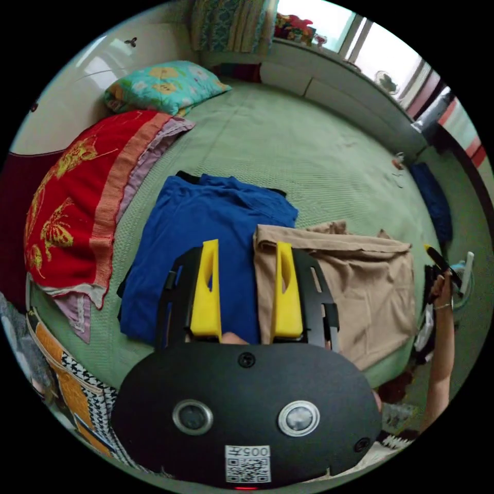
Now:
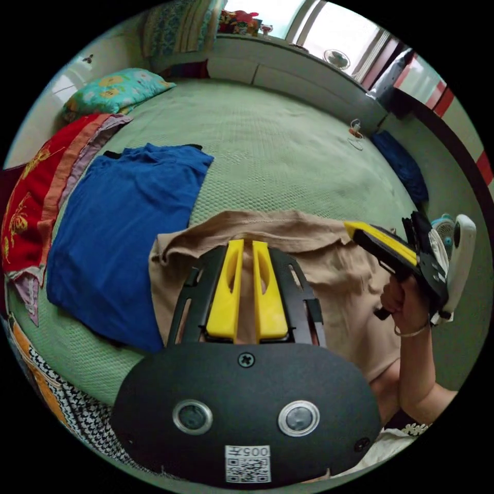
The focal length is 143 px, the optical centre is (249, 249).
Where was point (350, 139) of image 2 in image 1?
[393, 173]
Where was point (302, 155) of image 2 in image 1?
[361, 208]
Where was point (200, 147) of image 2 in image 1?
[285, 195]
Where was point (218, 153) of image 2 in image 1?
[300, 204]
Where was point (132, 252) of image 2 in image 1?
[243, 306]
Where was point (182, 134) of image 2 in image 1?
[260, 167]
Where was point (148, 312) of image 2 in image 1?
hidden
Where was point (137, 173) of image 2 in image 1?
[233, 220]
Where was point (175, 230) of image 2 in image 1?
hidden
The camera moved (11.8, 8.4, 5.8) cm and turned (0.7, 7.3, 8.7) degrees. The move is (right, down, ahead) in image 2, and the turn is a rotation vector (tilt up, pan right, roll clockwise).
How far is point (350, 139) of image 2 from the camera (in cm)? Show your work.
Same point in image 1: (393, 173)
Lens distortion: too large to triangulate
Estimated depth ≈ 57.9 cm
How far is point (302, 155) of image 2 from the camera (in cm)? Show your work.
Same point in image 1: (361, 208)
Lens distortion: too large to triangulate
Estimated depth ≈ 30.8 cm
